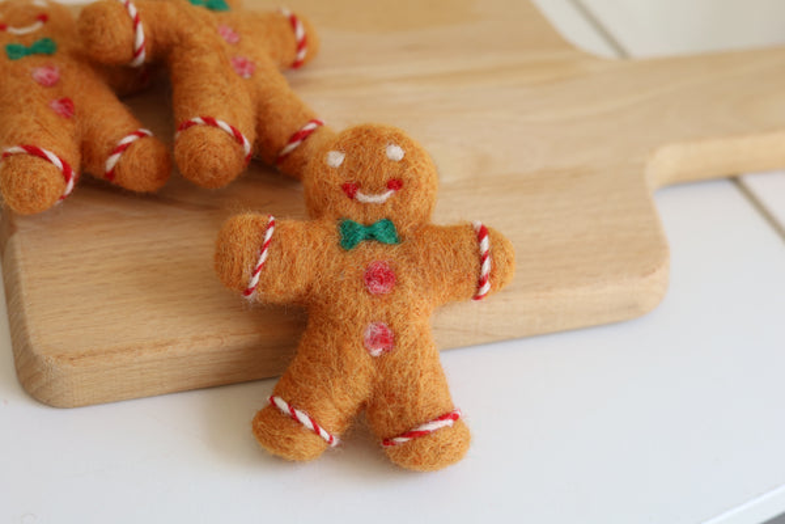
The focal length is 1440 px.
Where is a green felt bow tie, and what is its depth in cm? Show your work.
Location: (366, 233)
Edge pixels: (340, 235), (397, 232)
Apparent size = √((397 − 340)² + (235 − 232)²) = 57 px
Real size ≈ 1.7 cm
Depth = focal length × real size ÷ apparent size = 1440 × 1.7 ÷ 57 = 42.9 cm
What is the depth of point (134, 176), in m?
0.469
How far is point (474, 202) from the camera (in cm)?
49.9
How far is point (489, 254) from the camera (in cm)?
43.4
